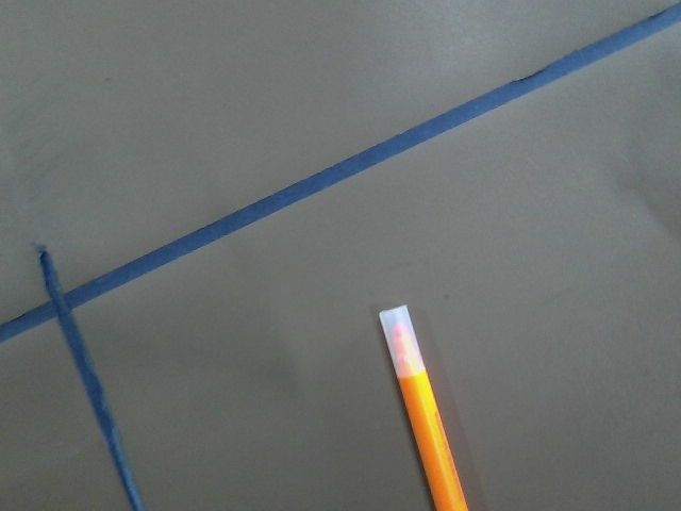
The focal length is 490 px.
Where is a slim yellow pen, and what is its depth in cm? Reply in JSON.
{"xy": [405, 353], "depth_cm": 27.5}
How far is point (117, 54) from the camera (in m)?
0.30
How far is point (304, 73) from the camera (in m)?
0.29
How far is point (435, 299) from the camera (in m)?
0.28
